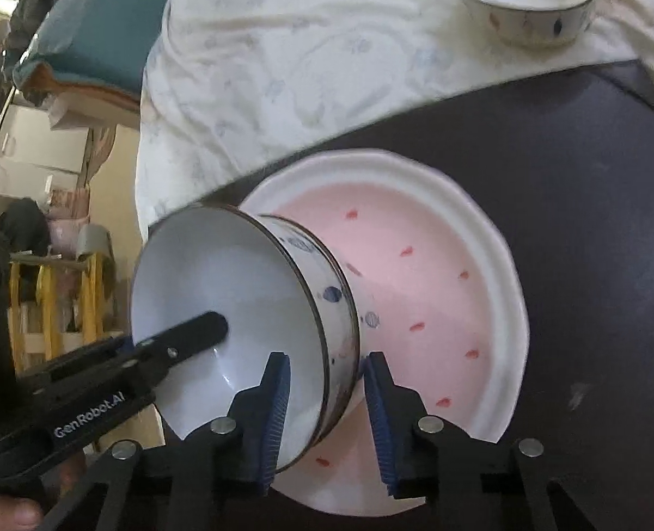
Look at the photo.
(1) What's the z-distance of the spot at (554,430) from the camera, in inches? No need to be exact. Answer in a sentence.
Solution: The range from the camera to the spot at (554,430) is 5 in.
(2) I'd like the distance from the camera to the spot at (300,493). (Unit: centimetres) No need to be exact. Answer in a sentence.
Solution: From the viewpoint of this photo, the spot at (300,493) is 16 cm away.
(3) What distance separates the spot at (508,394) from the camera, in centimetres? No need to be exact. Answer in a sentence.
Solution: Measured from the camera, the spot at (508,394) is 12 cm away.
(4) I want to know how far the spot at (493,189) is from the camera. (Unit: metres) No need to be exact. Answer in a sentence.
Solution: Seen from the camera, the spot at (493,189) lies at a depth of 0.17 m.
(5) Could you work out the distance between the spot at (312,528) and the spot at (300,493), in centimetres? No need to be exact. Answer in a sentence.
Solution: Between the spot at (312,528) and the spot at (300,493), the distance is 9 cm.
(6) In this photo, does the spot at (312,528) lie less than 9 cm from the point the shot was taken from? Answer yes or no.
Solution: No.
